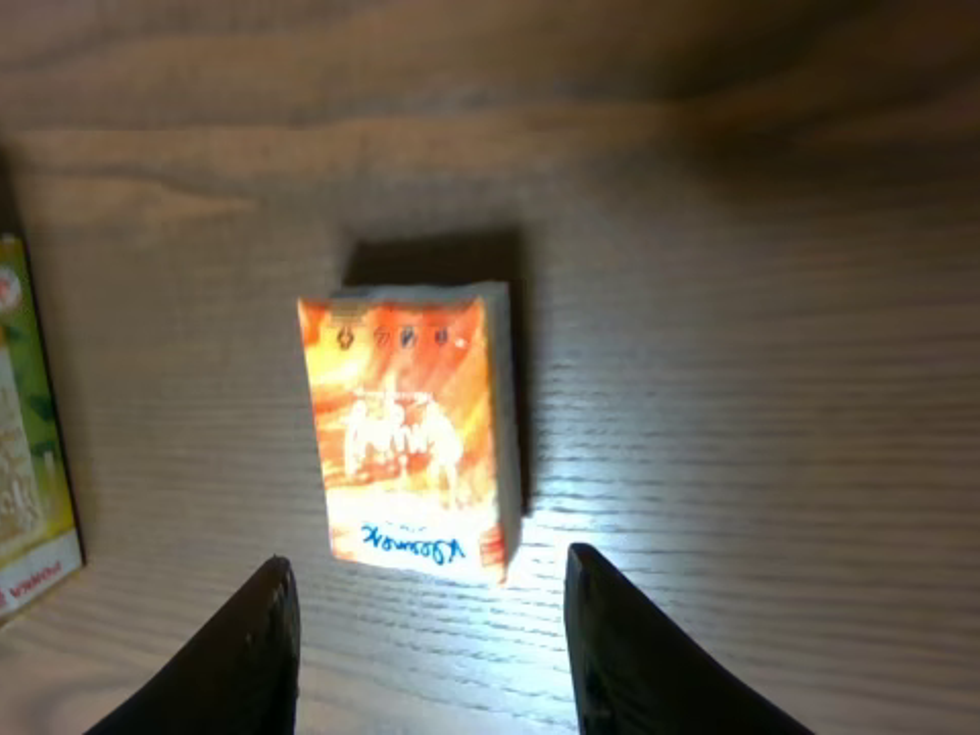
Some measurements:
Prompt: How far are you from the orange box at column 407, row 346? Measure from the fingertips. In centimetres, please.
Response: Distance is 7 centimetres.

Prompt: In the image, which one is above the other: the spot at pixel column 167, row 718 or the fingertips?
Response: In the image, the fingertips are above the spot at pixel column 167, row 718.

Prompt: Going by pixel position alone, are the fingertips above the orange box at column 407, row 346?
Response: No.

